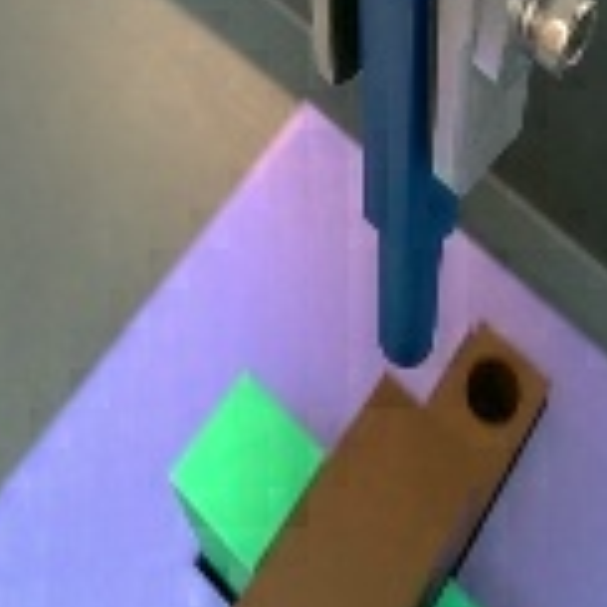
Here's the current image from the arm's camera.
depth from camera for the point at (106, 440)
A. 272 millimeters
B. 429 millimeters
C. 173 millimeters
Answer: A
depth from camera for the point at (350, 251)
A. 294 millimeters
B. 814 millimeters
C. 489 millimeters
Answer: A
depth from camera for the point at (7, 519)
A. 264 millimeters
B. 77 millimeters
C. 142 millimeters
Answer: A
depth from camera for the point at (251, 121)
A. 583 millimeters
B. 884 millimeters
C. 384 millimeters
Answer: C
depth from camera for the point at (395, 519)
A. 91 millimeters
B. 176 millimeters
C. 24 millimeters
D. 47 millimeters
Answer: B
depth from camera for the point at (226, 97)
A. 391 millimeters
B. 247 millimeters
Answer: A
